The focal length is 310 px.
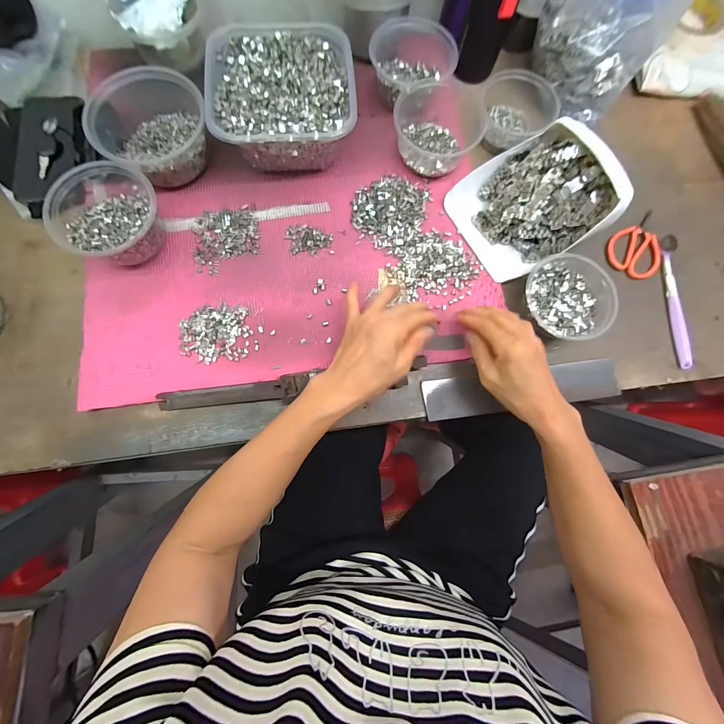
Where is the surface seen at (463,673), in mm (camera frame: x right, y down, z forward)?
(75, 229, 230)

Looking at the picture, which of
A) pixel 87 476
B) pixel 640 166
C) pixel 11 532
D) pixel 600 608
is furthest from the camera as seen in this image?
pixel 87 476

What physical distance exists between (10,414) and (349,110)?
0.532 meters

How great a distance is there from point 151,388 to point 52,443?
124 millimetres

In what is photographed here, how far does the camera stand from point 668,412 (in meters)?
0.969

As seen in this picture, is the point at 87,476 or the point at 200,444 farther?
the point at 87,476

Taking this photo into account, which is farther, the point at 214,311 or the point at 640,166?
the point at 640,166

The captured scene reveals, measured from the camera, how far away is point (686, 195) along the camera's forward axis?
45.2 centimetres

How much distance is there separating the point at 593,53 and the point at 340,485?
0.713 meters

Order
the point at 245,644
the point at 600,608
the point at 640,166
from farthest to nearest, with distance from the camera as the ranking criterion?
the point at 640,166 → the point at 600,608 → the point at 245,644

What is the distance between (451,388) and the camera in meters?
0.381

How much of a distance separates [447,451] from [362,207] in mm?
852

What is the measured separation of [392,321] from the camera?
31.2cm

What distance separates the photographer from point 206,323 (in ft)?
1.225

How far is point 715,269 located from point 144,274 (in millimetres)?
752

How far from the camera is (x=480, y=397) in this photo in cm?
37.5

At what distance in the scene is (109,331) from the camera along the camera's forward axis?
362 millimetres

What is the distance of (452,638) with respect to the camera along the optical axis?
25.4 cm

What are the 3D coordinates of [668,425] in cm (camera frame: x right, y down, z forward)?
(62.2, 12.9, 63.5)

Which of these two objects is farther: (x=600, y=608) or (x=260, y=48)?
(x=260, y=48)

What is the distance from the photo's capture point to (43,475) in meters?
0.919

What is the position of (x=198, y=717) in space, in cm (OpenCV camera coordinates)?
(-9.2, 20.1, 17.7)

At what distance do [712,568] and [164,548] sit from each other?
23.26 inches
